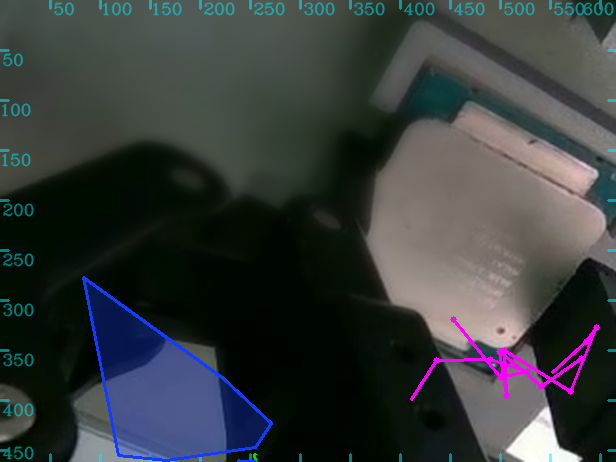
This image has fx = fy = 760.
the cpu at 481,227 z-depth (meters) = 0.140
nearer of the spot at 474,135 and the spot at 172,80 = spot at 474,135
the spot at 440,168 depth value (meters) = 0.135
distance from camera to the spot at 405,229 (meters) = 0.143
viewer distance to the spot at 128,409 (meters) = 0.201
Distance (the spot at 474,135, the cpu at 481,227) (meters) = 0.018
